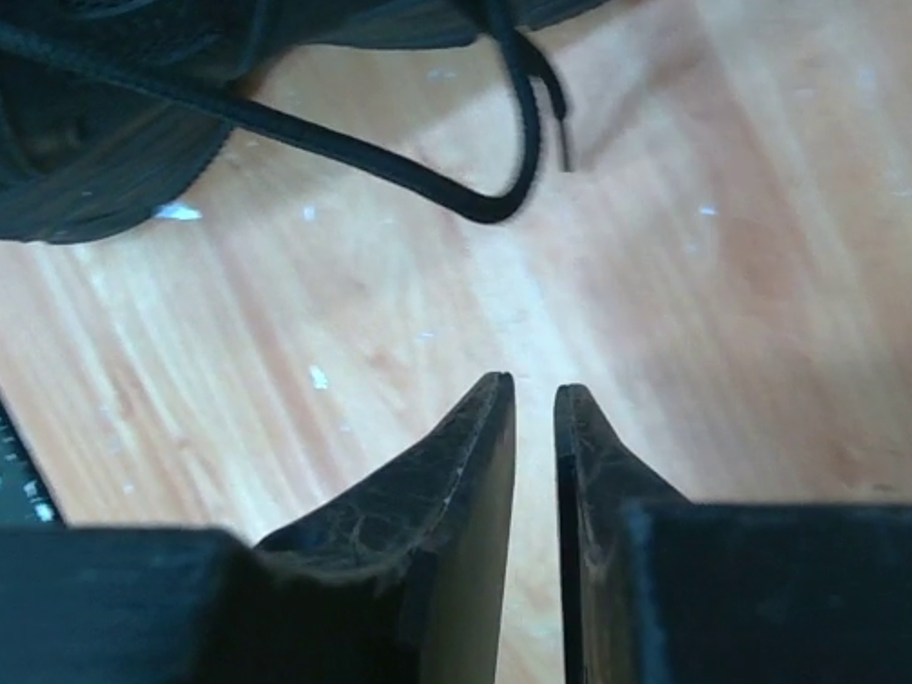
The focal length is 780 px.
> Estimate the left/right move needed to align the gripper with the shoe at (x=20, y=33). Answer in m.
Left by 0.077 m.
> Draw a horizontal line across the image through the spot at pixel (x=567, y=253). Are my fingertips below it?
Yes.
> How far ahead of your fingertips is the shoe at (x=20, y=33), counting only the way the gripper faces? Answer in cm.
2.4 cm.
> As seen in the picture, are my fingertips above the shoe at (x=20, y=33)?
No.
